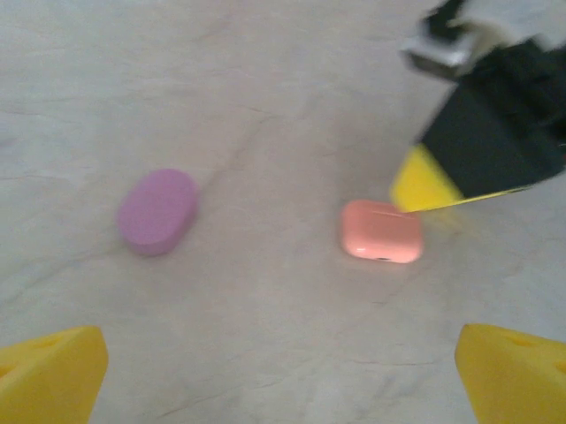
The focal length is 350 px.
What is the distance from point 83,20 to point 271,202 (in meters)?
0.264

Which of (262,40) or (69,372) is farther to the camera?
(262,40)

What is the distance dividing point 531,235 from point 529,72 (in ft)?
0.629

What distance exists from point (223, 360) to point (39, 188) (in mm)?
174

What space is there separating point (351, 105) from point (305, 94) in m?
0.045

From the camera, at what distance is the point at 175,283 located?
8.82 inches

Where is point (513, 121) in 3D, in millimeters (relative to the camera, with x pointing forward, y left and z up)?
(155, -106, 42)

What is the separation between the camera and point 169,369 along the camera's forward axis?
0.655 ft

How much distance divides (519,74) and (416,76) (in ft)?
0.785

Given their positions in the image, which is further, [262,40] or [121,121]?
[262,40]

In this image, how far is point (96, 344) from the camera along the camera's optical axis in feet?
0.303

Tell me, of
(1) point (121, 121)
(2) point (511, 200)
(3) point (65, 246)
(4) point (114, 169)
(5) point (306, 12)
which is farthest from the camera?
(5) point (306, 12)

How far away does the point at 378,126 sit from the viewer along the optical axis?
1.068 feet

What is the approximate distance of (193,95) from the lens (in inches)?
12.07

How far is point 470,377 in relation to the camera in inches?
3.54

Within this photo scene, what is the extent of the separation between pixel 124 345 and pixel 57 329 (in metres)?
0.039

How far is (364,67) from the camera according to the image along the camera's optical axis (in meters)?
0.367

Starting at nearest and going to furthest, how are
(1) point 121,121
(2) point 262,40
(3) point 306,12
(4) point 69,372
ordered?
(4) point 69,372, (1) point 121,121, (2) point 262,40, (3) point 306,12

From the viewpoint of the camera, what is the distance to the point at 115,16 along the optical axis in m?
0.342

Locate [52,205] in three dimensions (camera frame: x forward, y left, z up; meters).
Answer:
(0.236, 0.155, 0.005)

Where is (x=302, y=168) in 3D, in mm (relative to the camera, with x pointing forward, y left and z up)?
(287, -20, 37)

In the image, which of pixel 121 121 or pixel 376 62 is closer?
pixel 121 121

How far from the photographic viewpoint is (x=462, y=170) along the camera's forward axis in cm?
16.2
